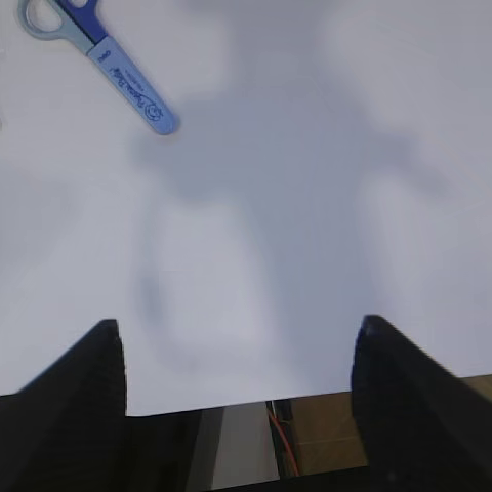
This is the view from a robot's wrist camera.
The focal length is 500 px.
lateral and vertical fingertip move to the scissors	0.09 metres to the left / 0.05 metres up
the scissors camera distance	0.31 metres
